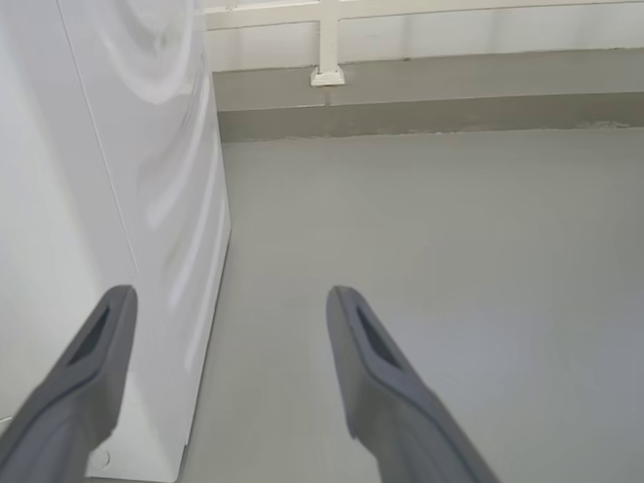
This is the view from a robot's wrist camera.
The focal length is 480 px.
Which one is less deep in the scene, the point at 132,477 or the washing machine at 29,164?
washing machine at 29,164
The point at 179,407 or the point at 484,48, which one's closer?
point at 179,407
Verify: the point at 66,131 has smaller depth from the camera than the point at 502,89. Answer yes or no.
Yes.
